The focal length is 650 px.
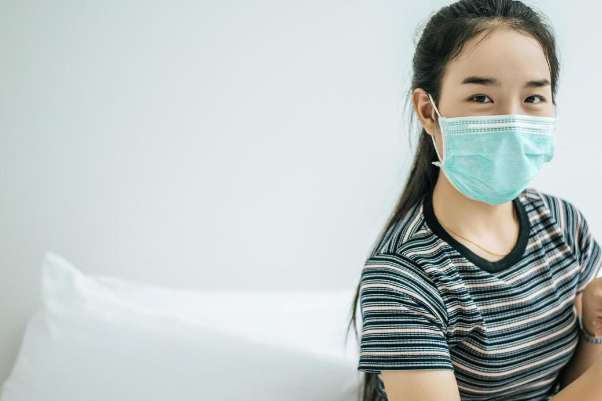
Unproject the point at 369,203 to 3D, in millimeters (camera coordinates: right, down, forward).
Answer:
(158, 8, 1488)

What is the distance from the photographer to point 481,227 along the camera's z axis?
98 cm

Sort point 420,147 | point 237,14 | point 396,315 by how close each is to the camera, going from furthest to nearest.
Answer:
point 237,14
point 420,147
point 396,315

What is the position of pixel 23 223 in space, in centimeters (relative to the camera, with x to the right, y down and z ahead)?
(-61, 5, 148)

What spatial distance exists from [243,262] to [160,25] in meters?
0.55

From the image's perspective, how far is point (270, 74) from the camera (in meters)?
1.45

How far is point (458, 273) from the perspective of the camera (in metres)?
0.92

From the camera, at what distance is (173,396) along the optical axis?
1.11m

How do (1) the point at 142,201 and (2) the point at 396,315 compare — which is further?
(1) the point at 142,201

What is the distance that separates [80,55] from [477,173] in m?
0.92

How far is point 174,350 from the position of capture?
1185 mm

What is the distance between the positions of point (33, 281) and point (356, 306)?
0.79 metres

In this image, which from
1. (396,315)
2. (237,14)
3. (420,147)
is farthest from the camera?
(237,14)

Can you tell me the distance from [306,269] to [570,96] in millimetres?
704

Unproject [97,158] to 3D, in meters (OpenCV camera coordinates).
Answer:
(-0.44, -0.09, 1.46)

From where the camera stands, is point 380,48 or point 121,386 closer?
point 121,386

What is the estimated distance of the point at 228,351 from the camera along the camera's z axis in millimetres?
1190

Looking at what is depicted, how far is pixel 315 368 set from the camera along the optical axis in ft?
3.85

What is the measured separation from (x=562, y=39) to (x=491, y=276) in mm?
718

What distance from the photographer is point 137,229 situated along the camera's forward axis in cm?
149

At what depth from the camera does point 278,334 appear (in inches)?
50.7

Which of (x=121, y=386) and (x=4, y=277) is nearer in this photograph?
(x=121, y=386)

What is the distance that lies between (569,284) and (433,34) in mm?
440
